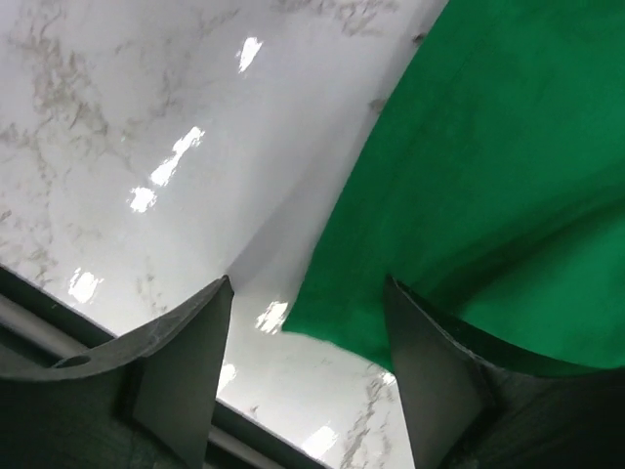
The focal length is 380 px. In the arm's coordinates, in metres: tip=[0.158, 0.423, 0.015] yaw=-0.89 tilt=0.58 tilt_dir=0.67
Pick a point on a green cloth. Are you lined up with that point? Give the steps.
Green cloth: pixel (482, 195)
Spot straight below the gripper: (305, 287)
Offset right in the picture ≈ 0.066 m
Offset up in the picture ≈ 0.037 m
Picture right, in the arm's axes = (cos(yaw), sin(yaw)) = (cos(-0.89), sin(-0.89)) = (0.629, -0.777)
Picture up, in the arm's axes = (-sin(yaw), cos(yaw)) = (0.777, 0.629)
Move = offset right * picture right + offset up * picture up = 0.066 * (0.629, -0.777) + 0.037 * (0.777, 0.629) = (0.070, -0.028) m
Target = tip + move = (0.158, 0.423) + (0.070, -0.028) = (0.228, 0.395) m
Length of the move = sqrt(0.070^2 + (-0.028)^2) = 0.075 m
Lined up (within 0.02 m)? 0.075 >= 0.02, so no
